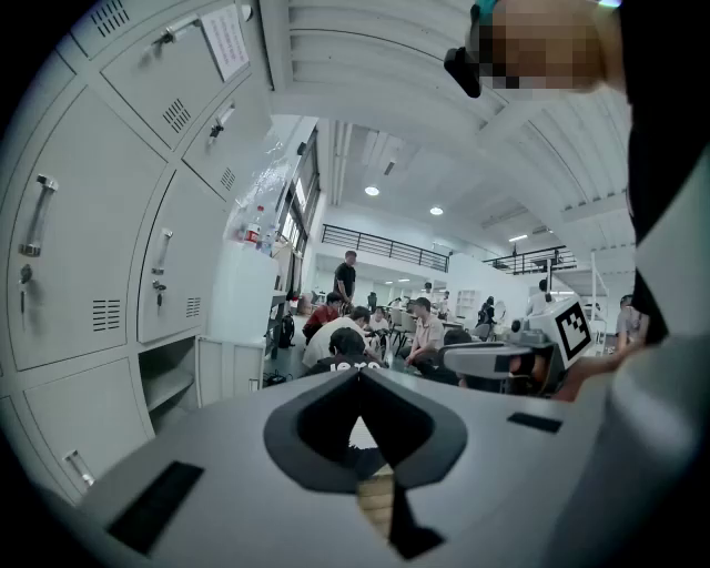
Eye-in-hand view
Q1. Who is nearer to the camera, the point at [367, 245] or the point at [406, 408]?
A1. The point at [406, 408].

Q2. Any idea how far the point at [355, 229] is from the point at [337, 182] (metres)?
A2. 1.88m.

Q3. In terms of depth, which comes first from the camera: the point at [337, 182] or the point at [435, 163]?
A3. The point at [435, 163].

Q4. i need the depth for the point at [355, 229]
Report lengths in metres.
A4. 6.42m.

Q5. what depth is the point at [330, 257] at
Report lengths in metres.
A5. 6.27m.

